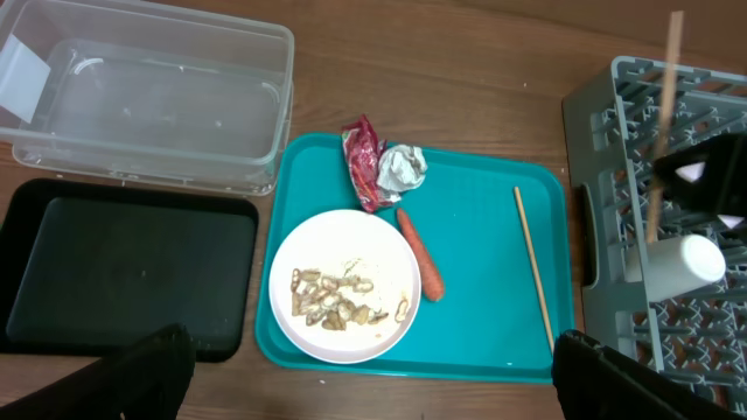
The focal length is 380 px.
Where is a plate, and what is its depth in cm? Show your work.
Location: (346, 244)
Edge pixels: (344, 210), (344, 363)
Apparent size = 363 - 210 = 153 px
True size: about 18.5 cm
Depth = focal length * true size / apparent size = 380 * 18.5 / 153 = 45.9 cm
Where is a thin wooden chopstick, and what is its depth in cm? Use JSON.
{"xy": [517, 193], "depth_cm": 56.2}
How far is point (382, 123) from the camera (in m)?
0.566
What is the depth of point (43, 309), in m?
0.426
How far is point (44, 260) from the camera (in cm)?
44.0
